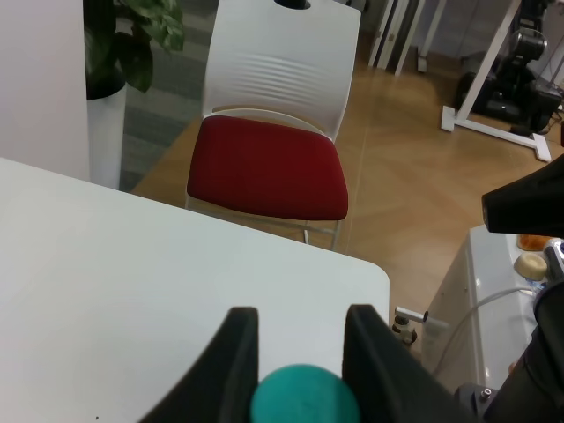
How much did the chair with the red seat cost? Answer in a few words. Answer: I can't tell from the photo.
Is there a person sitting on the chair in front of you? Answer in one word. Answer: No
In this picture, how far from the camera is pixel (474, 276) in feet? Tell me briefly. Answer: Looks like 3.7 feet.
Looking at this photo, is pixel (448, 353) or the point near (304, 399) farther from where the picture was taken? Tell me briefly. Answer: The farther one is pixel (448, 353).
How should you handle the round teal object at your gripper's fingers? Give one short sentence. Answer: Close the fingers gently and evenly around its sides so it doesn't slip or roll away.
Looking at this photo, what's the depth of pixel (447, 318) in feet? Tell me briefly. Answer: I'd estimate 4.1 feet.
